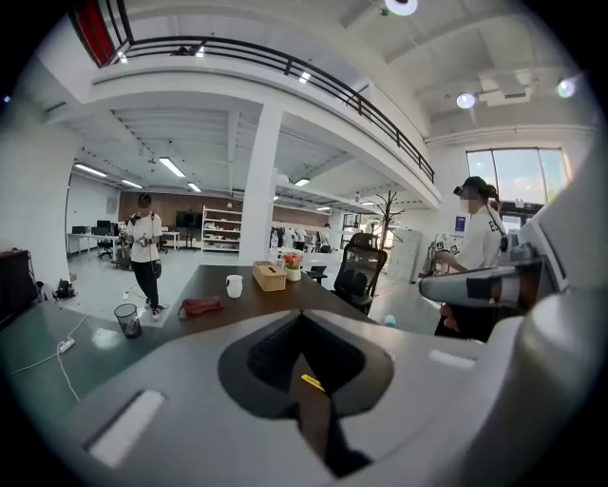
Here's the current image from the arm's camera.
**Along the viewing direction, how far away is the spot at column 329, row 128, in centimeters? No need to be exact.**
Estimated at 133 cm.

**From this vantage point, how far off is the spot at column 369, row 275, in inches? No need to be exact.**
I'd estimate 48 in.

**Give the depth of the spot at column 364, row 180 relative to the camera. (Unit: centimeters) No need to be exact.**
Its depth is about 319 cm.

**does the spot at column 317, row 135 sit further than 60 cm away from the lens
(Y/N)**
Y.

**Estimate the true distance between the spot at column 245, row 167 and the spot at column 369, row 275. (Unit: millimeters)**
Around 3472 mm.

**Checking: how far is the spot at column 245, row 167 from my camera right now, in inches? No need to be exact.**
Estimated at 122 in.

